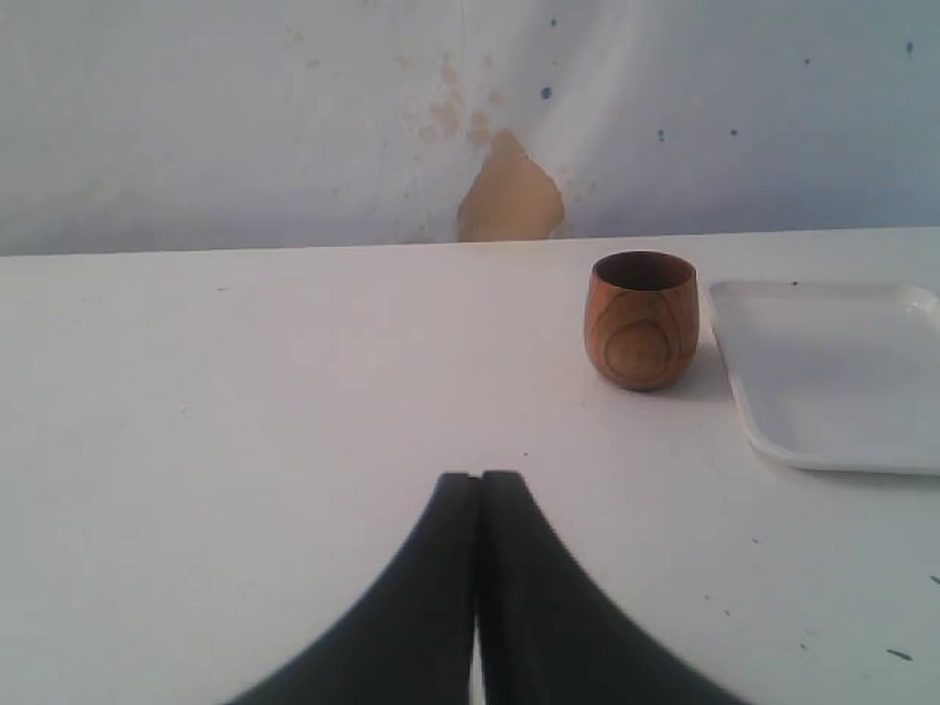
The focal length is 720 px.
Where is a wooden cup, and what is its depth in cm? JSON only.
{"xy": [641, 312], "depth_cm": 45.1}
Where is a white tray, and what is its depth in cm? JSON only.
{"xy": [833, 363], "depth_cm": 49.6}
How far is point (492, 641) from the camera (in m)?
0.093
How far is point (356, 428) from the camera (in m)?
0.455
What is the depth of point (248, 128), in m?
0.715
